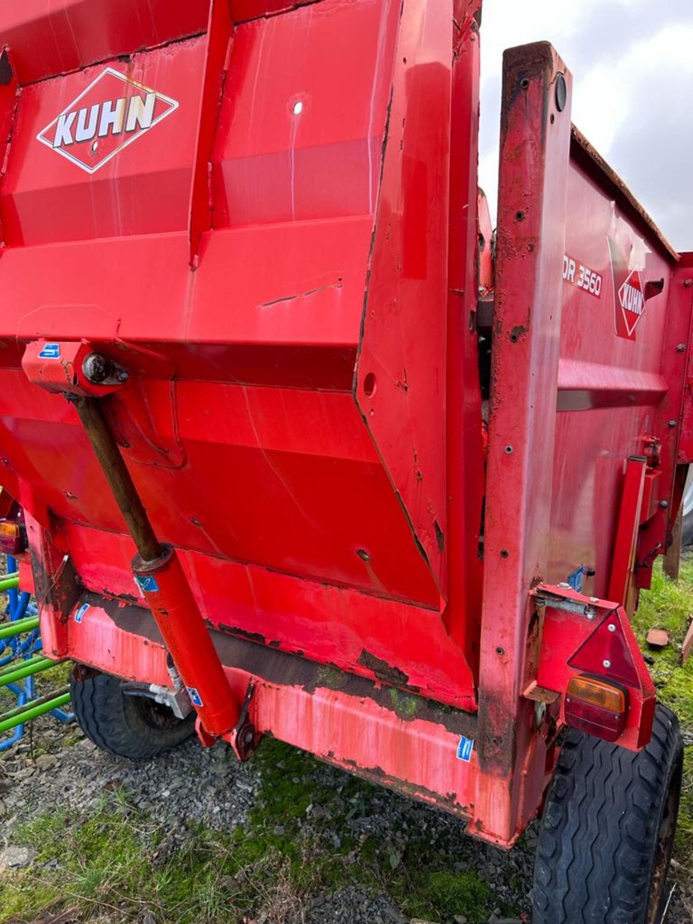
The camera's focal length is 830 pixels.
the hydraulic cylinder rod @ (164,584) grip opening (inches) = 3.7
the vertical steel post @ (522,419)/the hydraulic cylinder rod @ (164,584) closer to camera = vertical steel post
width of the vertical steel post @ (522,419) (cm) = 10.1
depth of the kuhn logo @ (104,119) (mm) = 1582
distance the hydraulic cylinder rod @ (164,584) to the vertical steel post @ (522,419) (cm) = 79.6
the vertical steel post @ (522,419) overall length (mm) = 1441
